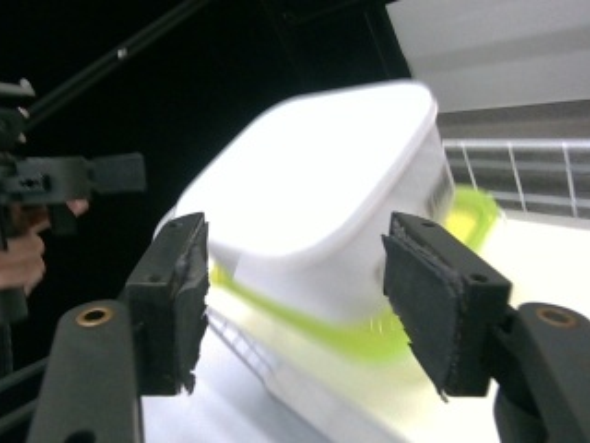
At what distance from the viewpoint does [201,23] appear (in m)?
1.183

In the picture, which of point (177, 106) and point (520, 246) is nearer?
point (520, 246)

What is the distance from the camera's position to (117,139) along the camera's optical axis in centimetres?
109.9

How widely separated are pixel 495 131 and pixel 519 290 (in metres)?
1.817

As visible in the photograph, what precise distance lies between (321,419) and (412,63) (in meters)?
1.868

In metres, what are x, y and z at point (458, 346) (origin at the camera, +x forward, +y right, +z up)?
(0.073, 0.029, -0.022)

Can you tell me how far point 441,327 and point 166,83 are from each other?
122.9 centimetres

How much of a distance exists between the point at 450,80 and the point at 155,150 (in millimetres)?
1414

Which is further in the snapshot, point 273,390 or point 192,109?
point 192,109

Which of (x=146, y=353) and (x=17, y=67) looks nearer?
(x=146, y=353)

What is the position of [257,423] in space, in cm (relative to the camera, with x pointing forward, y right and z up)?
(46.4, -4.5, -23.6)

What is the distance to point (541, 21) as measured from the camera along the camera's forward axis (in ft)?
4.977

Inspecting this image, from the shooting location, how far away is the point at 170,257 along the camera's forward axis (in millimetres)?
85

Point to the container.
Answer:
(325, 194)

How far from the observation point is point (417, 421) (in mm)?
193

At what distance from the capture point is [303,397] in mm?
446

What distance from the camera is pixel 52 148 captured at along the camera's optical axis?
1004 mm

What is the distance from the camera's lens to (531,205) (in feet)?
0.820
